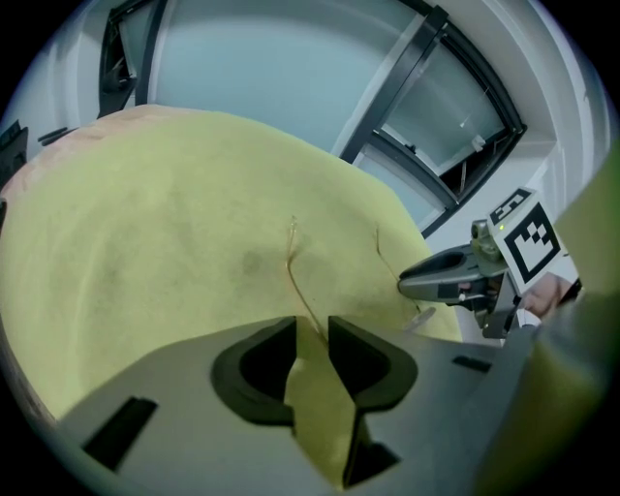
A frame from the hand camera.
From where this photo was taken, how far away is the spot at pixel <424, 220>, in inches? 37.8 in.
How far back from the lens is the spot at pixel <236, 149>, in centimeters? 22.1 cm.
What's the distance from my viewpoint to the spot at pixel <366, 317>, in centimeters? 13.3 cm.
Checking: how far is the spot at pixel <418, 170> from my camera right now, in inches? 27.1 in.
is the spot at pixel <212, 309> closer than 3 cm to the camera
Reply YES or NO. NO.
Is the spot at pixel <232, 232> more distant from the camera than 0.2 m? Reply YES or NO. NO.
